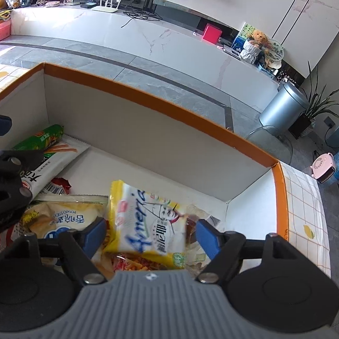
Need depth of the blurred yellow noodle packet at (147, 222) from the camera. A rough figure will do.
14 cm

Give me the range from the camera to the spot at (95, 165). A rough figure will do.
24 cm

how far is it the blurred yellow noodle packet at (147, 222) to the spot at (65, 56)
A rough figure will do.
140 cm

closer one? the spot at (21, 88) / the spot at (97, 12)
The spot at (21, 88)

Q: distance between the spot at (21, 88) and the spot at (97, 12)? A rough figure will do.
141 cm

